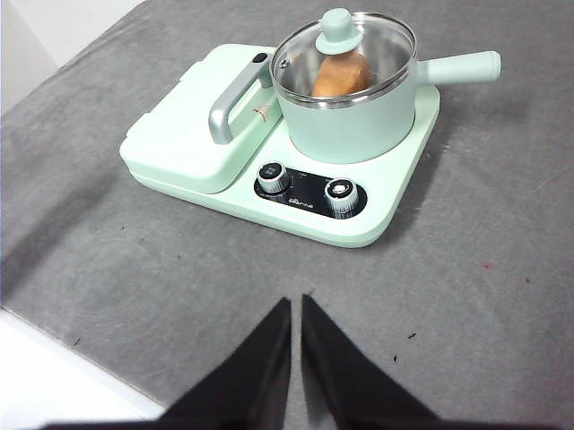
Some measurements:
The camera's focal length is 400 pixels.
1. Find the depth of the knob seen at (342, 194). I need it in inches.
16.1
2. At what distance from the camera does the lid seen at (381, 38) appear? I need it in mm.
457
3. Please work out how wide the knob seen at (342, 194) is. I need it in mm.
34
